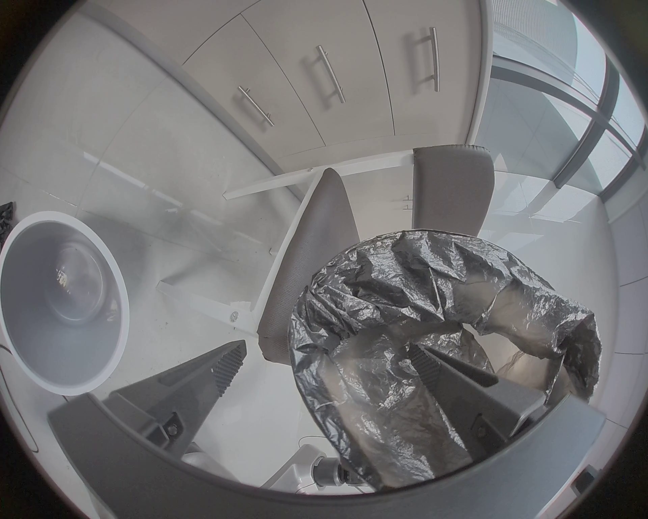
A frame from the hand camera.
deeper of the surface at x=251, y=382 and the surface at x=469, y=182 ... the surface at x=251, y=382
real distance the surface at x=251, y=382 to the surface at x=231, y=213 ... 74.8 centimeters
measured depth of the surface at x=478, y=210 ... 33.6 centimeters
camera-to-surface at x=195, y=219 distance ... 46.4 centimeters
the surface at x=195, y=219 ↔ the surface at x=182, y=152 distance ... 21.3 centimeters
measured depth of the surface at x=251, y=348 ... 70.0 centimeters
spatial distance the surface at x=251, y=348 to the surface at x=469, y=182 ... 95.1 centimeters
